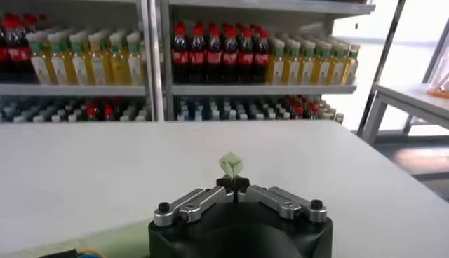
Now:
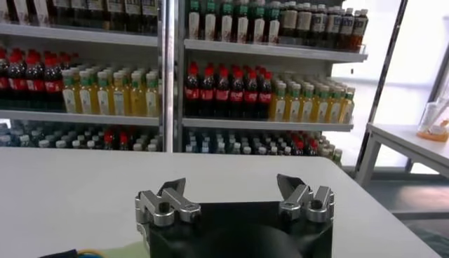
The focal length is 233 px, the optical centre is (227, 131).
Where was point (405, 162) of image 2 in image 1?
[403, 124]
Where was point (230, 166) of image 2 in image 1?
[227, 134]
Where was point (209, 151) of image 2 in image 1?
[202, 119]
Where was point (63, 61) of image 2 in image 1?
[28, 24]
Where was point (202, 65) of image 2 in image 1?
[190, 24]
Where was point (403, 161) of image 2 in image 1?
[402, 124]
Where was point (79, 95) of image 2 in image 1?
[51, 64]
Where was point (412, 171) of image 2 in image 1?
[410, 133]
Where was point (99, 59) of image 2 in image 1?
[71, 21]
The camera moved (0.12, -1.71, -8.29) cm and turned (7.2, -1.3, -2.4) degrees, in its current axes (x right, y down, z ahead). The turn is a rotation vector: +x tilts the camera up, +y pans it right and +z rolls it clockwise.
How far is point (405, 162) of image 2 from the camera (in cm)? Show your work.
Same point in image 1: (403, 124)
Lens distortion: small
Without the rotation = (403, 124) rotated by (-7.2, 1.3, 2.4) degrees = (412, 161)
Parallax in x = 412 - 405 = 7 px, too small to triangulate
Estimated depth ≈ 221.6 cm
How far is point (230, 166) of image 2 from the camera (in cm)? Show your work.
Same point in image 1: (227, 134)
Lens distortion: small
Without the rotation = (227, 134) rotated by (-7.2, 1.3, 2.4) degrees = (232, 164)
Parallax in x = 232 - 230 = 2 px, too small to triangulate
Estimated depth ≈ 55.7 cm
